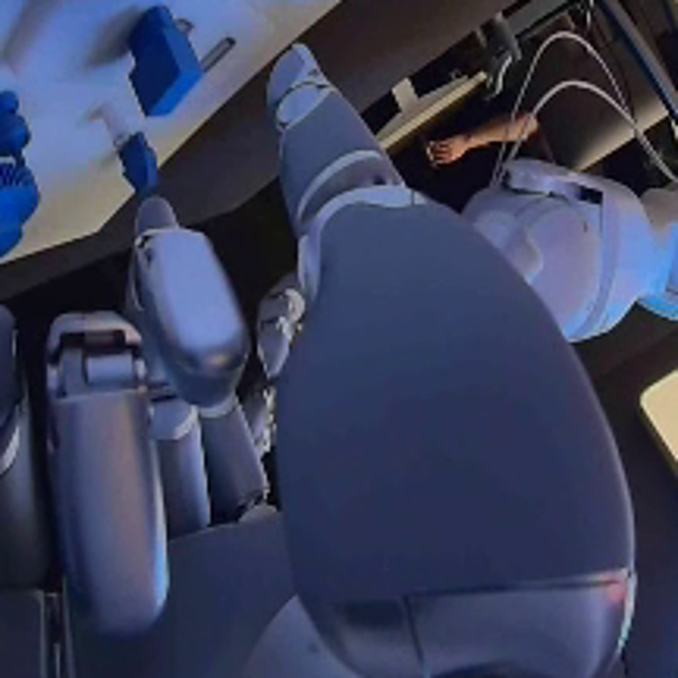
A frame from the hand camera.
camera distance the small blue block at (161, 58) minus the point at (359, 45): -201 millimeters.
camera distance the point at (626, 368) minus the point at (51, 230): 2089 millimeters.
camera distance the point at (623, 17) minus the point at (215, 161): 93 millimeters.
